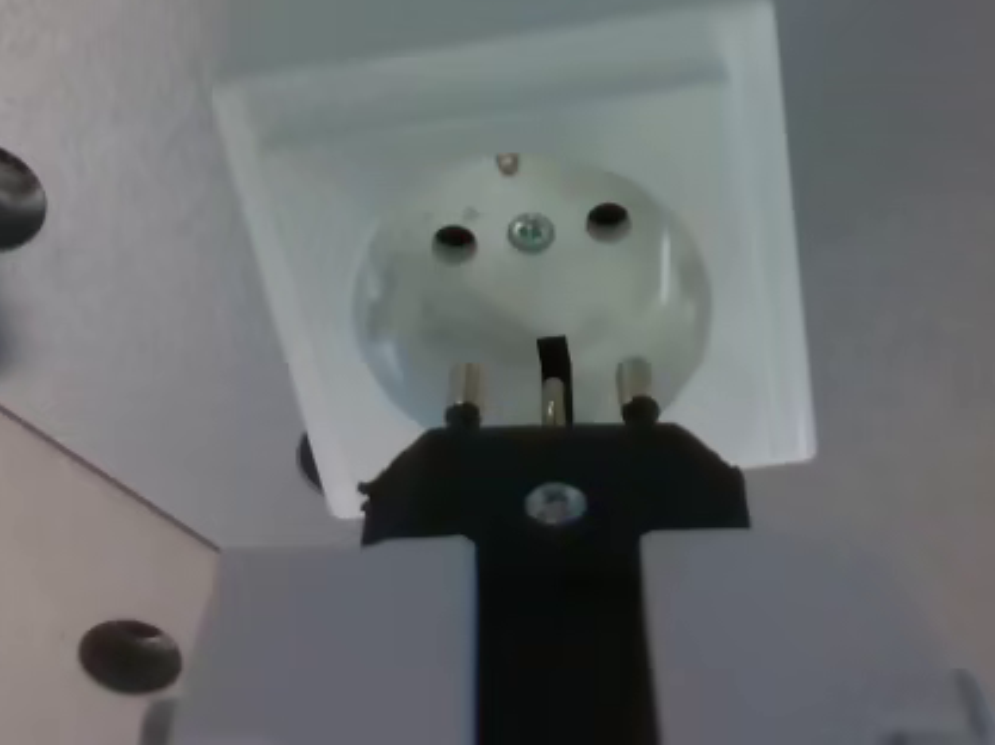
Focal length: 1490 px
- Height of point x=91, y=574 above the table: 0 mm
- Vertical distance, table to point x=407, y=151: 49 mm
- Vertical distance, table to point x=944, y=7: 0 mm
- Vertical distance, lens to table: 185 mm
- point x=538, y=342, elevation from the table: 34 mm
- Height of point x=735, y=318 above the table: 49 mm
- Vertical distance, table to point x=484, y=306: 34 mm
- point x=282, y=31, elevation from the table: 33 mm
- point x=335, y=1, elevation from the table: 27 mm
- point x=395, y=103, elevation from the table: 47 mm
